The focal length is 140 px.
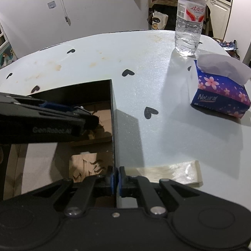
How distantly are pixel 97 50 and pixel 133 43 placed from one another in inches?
4.28

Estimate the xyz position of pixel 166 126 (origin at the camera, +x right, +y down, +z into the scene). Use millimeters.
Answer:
(66, 2, 227)

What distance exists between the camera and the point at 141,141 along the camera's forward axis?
217 mm

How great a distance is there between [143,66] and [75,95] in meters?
0.183

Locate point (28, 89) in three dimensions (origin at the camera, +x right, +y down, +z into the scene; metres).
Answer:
(-0.254, -0.101, 0.311)

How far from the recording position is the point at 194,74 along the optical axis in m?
0.230

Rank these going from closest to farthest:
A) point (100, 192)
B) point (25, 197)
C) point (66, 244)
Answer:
point (66, 244) < point (25, 197) < point (100, 192)

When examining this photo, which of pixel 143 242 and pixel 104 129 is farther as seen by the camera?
pixel 104 129

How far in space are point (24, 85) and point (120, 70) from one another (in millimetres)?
277

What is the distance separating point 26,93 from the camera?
0.304 meters

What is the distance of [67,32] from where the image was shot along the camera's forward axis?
85.8cm

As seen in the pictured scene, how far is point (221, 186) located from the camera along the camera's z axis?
0.554 feet

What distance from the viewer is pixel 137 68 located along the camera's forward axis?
310mm

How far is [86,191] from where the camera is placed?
0.069 meters

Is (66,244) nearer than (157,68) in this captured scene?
Yes

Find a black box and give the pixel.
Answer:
[113,107]

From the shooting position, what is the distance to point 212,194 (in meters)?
0.165

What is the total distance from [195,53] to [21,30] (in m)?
1.201
